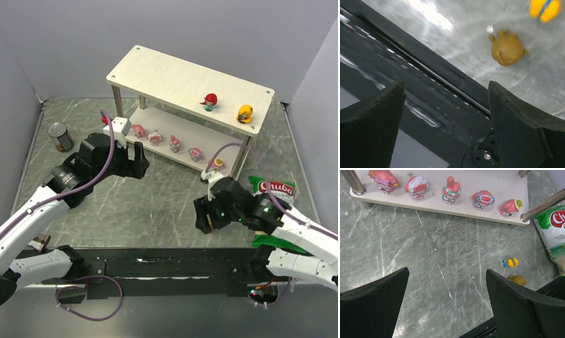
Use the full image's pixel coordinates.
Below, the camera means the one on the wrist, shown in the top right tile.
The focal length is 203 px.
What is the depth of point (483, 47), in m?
0.279
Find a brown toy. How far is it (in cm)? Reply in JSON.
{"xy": [507, 48], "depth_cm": 22.5}
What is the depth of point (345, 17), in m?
0.323
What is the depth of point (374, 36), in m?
0.318
